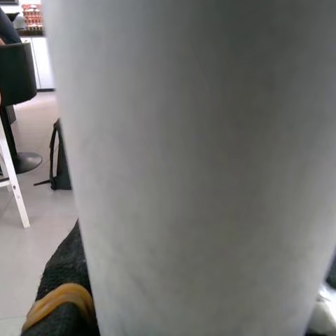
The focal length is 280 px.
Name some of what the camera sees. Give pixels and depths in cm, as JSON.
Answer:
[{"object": "leg", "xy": [216, 161], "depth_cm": 4.4}]

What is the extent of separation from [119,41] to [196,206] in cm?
2.9

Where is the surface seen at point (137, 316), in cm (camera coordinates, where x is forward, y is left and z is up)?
(6.1, 0.7, -3.2)

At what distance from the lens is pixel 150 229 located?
0.168 feet

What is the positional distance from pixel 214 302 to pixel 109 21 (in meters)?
0.053

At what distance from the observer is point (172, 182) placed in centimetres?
4.7

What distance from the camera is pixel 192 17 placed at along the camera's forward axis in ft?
0.123

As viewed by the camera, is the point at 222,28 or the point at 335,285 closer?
the point at 222,28

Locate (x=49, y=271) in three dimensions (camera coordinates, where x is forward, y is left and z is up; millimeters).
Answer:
(66, 28, -25)

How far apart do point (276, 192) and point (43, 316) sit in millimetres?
55

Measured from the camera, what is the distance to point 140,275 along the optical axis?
0.184 ft

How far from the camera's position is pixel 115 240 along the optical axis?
5.4 centimetres

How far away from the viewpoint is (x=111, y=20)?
0.131ft

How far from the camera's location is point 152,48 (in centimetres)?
3.9

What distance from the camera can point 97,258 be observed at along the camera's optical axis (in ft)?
0.197

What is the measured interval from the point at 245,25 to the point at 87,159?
0.033m

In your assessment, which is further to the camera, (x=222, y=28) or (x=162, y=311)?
(x=162, y=311)
